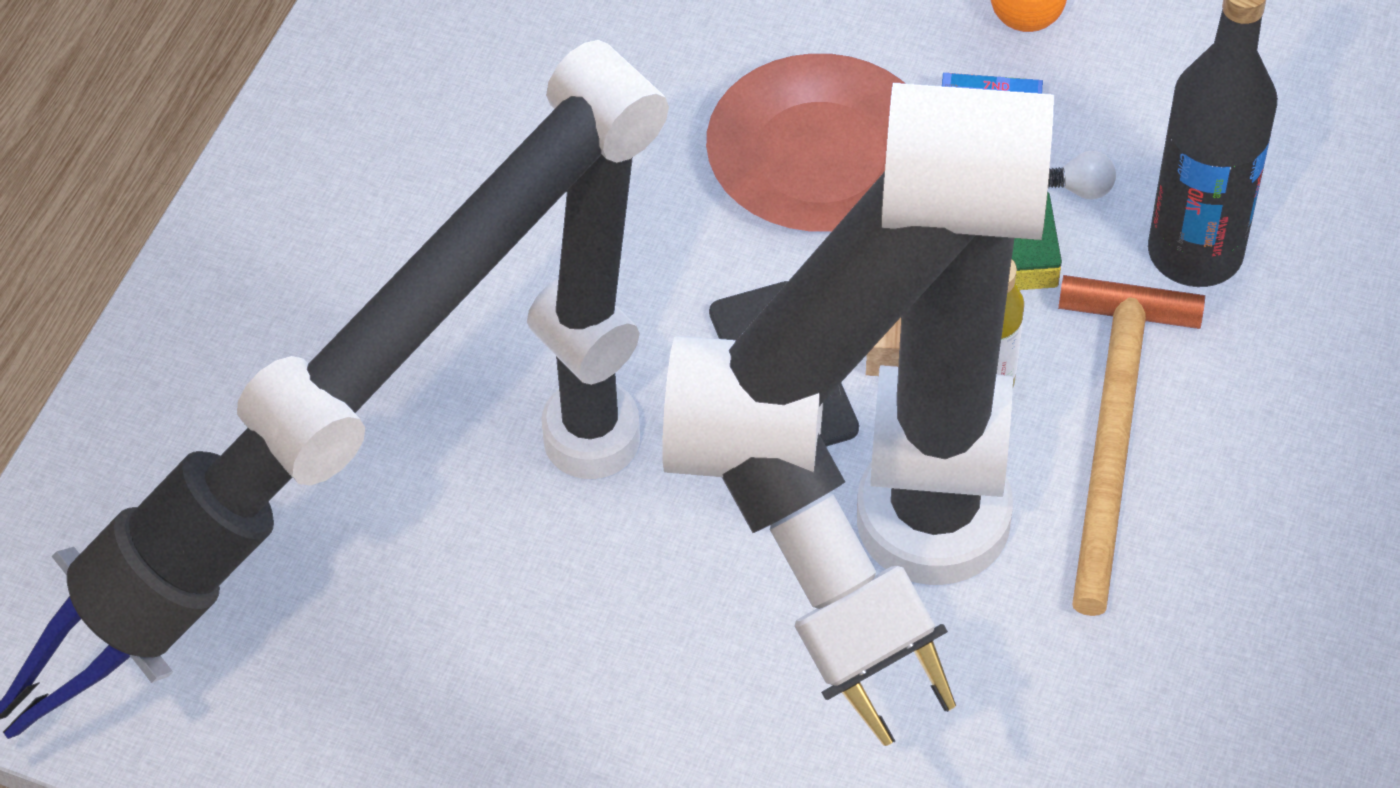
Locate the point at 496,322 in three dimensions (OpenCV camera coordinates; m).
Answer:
(-0.158, -0.056, 2.404)

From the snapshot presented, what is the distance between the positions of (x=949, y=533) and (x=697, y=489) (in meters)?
0.197

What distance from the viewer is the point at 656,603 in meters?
2.259

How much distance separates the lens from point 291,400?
1915mm

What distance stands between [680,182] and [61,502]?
0.551 m

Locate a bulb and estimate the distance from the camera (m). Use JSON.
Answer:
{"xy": [1085, 175], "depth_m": 2.435}

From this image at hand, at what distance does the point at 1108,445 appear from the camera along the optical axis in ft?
7.547

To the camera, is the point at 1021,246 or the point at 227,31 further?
the point at 227,31

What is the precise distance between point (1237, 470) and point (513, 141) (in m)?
0.641

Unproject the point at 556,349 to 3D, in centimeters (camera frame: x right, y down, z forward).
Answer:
(-10.2, -3.2, 220.4)

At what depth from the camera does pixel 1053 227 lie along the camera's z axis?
2.407 metres

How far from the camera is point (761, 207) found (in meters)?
2.444

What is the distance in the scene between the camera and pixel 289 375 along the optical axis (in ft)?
6.318

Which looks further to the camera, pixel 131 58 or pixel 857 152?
pixel 131 58

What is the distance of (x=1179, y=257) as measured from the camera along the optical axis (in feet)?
7.841

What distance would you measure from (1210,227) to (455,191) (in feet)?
1.963

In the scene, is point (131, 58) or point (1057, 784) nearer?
point (1057, 784)

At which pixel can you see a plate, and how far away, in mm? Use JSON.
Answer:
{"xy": [802, 138], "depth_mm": 2497}

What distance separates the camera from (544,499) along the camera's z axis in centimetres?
231.1
